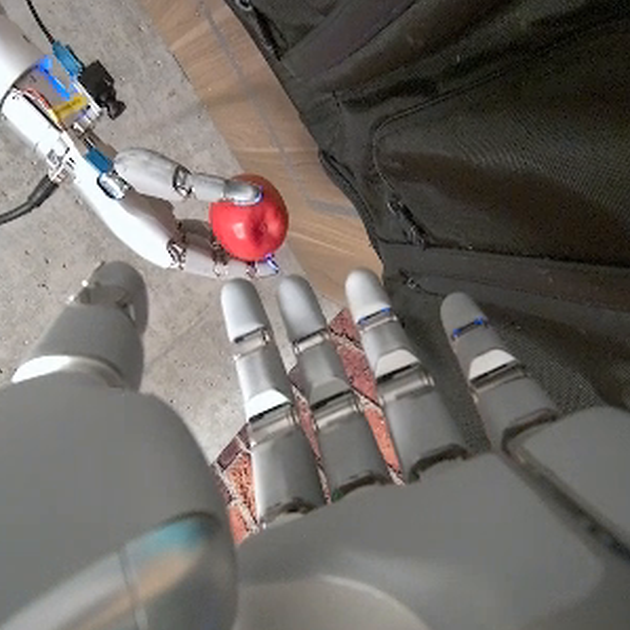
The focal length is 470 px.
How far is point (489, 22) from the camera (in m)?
0.163
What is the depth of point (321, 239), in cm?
82.5
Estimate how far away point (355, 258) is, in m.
0.762
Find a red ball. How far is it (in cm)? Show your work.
Location: (247, 224)
Endpoints: (223, 246), (276, 192)
Size in pixels = √((276 - 223)² + (246 - 192)²) = 76 px
Real size ≈ 6.8 cm
Distance from the camera = focal length · real size / size in pixels = 470 · 6.8 / 76 = 42.1 cm
